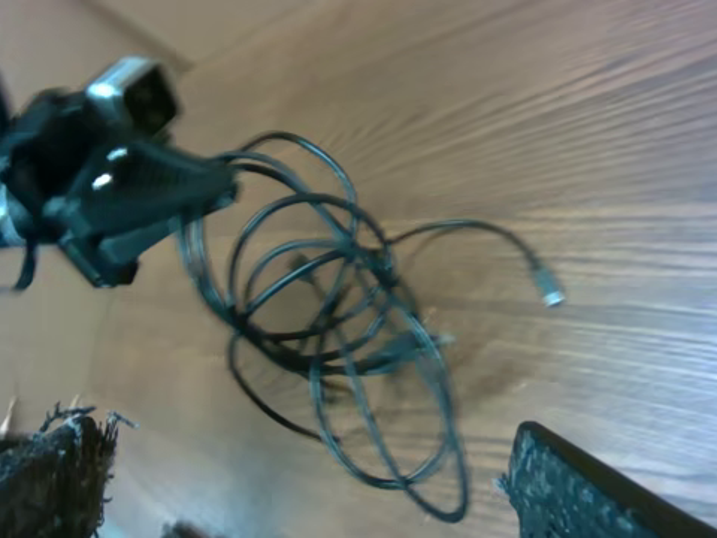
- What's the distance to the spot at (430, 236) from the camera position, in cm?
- 44.8 cm
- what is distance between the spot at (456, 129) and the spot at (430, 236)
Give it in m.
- 0.107 m
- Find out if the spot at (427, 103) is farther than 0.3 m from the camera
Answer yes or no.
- Yes
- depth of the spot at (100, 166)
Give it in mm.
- 236 mm
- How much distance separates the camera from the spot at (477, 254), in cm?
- 41.2 cm
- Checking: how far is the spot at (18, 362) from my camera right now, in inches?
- 30.7 in
